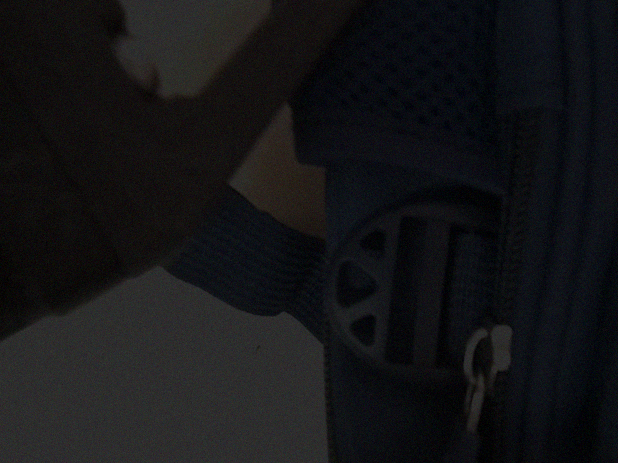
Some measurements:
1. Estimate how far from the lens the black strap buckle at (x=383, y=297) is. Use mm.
Around 98 millimetres
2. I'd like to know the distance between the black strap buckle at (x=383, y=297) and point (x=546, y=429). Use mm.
Around 38 millimetres
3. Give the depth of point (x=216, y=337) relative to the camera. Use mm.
Around 161 millimetres
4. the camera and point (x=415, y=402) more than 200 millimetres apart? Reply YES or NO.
NO
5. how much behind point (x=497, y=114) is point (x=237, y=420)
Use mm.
Around 59 millimetres
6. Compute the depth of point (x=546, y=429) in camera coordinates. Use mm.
Around 80 millimetres
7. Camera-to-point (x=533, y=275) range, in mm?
Around 84 millimetres
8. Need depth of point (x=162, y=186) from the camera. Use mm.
Around 68 millimetres
